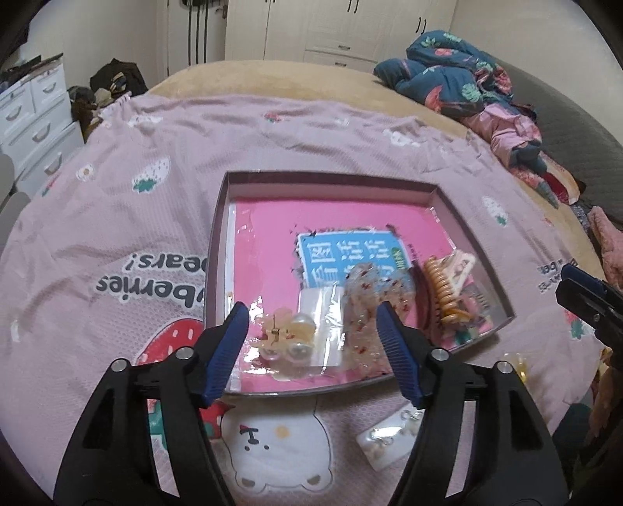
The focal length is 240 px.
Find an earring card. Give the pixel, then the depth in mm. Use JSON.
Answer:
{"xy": [393, 443], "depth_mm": 129}

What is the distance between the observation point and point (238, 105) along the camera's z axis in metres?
0.456

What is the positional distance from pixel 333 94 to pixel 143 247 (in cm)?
74.5

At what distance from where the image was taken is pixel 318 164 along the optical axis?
338mm

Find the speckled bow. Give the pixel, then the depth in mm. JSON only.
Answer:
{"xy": [369, 296], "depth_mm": 179}

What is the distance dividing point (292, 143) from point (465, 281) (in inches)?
12.47

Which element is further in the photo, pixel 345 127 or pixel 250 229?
pixel 345 127

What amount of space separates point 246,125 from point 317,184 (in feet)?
0.686

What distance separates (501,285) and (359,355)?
0.203 m

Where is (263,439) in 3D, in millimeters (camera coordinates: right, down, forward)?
(-34, 138, 129)

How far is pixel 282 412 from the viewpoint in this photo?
146mm

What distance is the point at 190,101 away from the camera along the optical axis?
1.477 ft

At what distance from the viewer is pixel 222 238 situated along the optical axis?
8.71 inches

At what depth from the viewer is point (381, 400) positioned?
160 millimetres

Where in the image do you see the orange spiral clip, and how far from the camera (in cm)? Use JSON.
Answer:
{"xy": [444, 287], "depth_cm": 20.3}

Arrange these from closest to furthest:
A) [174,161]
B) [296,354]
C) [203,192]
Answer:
[296,354], [203,192], [174,161]

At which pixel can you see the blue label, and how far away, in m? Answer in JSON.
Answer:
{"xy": [347, 257], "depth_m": 0.247}

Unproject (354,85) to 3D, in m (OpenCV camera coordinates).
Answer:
(0.193, -0.735, 0.886)

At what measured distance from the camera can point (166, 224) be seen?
226 mm

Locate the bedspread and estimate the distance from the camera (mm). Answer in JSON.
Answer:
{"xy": [117, 218], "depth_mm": 216}

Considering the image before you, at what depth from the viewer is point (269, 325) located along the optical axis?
0.532 feet

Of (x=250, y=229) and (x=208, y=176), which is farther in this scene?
(x=208, y=176)

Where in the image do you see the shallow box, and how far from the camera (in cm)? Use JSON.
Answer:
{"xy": [218, 249], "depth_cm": 20.5}
